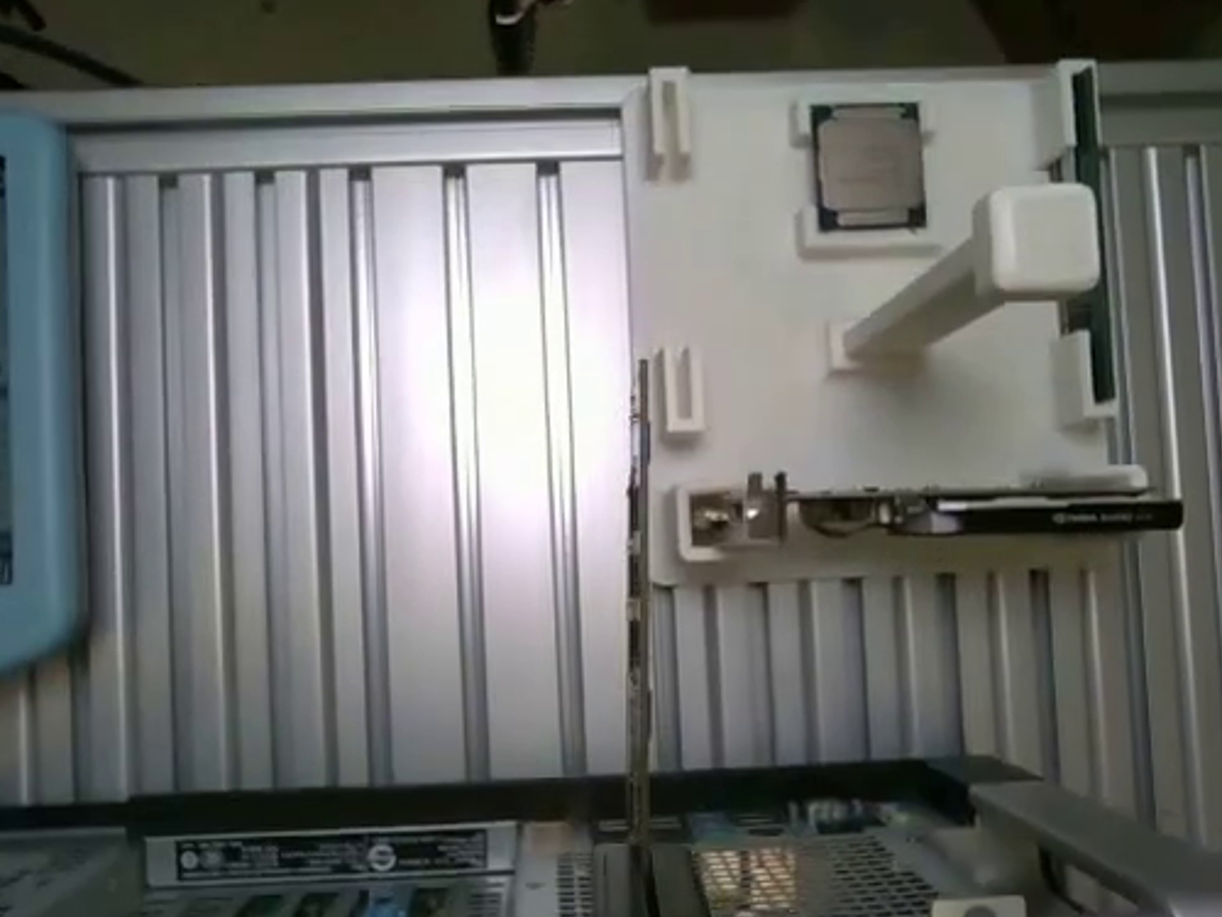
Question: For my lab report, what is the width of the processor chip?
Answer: Width-wise, the processor chip comes in at 4.3 cm.

